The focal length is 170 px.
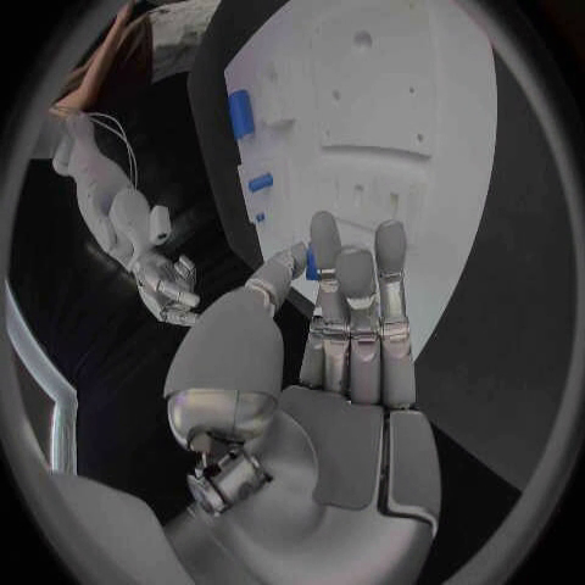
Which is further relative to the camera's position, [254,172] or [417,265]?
[254,172]

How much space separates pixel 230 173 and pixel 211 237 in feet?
3.773

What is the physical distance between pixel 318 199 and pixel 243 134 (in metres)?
0.153

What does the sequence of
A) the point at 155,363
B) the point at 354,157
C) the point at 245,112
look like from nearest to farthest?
the point at 354,157 → the point at 245,112 → the point at 155,363

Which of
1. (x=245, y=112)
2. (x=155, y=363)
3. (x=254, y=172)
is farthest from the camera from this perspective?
(x=155, y=363)

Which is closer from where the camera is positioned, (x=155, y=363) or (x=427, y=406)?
(x=427, y=406)

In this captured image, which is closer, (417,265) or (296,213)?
(417,265)

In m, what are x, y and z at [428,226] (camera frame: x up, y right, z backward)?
(0.047, 0.118, -0.114)

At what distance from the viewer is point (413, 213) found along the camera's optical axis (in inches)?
4.51

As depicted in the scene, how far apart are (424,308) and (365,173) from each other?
0.132 metres

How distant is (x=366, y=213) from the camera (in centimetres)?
14.9

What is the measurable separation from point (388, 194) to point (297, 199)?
132 mm

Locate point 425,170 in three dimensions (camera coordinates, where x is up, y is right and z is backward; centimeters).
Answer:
(8.0, 10.6, -9.5)

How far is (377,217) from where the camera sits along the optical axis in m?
0.141

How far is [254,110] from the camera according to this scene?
192 millimetres

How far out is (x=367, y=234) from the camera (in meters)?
0.166

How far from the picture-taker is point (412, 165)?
3.99 inches

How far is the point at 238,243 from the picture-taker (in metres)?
0.547

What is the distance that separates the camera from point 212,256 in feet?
4.712

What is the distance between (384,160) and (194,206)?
1.362 metres

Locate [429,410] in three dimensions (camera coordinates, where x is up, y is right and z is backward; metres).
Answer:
(-0.160, 0.227, -0.196)

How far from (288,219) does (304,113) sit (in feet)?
0.415

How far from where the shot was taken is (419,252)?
0.427 feet
